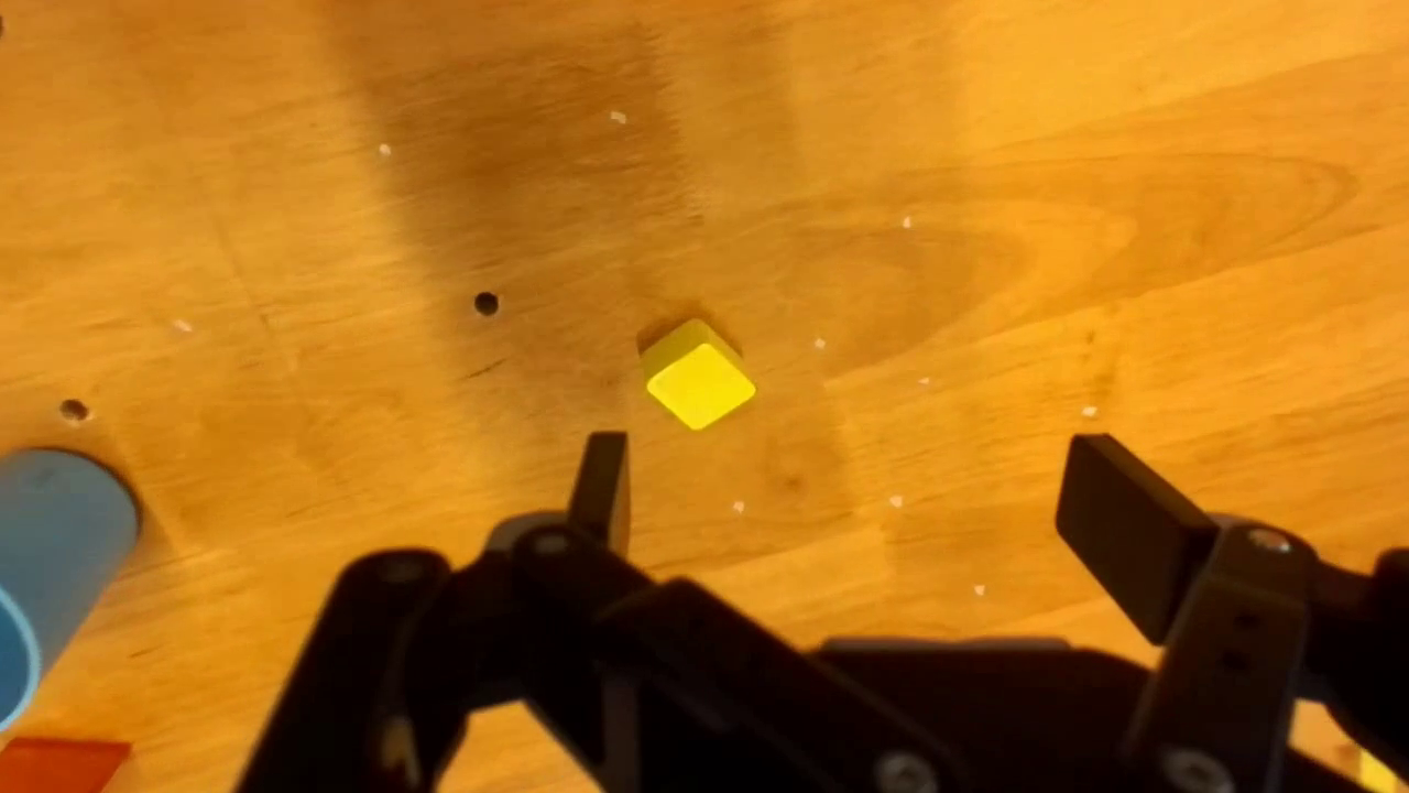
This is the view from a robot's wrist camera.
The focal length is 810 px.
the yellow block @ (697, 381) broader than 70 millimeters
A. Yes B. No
B
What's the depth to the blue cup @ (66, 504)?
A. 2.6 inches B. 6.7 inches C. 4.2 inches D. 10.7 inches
D
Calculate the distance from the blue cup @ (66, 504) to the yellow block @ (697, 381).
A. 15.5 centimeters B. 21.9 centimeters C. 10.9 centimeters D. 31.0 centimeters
B
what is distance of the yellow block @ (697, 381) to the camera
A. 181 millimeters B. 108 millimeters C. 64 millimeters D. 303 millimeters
D
